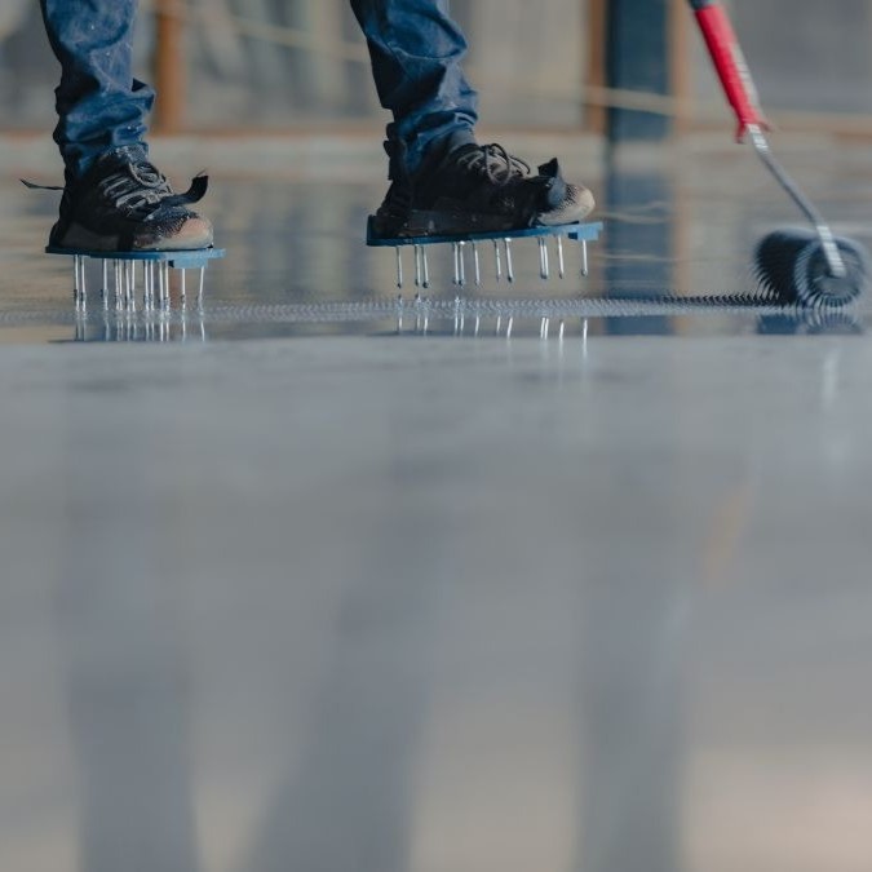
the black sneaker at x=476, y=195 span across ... 0.11m
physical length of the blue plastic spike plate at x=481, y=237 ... 0.29m
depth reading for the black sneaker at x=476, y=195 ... 3.97m
